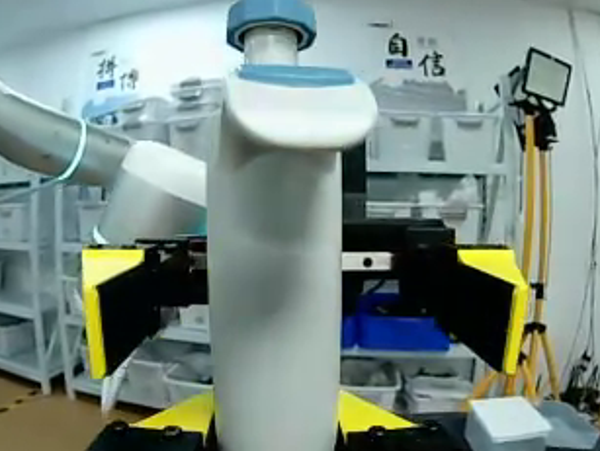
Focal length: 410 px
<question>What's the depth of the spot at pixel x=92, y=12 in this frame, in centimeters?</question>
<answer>That's 249.3 cm.</answer>
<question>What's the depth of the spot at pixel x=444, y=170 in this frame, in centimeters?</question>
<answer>That's 174.4 cm.</answer>
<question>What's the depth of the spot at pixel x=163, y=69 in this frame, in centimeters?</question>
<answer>That's 252.3 cm.</answer>
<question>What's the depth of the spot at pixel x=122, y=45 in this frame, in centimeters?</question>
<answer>That's 257.8 cm.</answer>
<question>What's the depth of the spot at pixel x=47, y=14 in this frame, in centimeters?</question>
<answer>That's 236.6 cm.</answer>
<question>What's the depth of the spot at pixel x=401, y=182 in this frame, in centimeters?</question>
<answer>That's 214.7 cm.</answer>
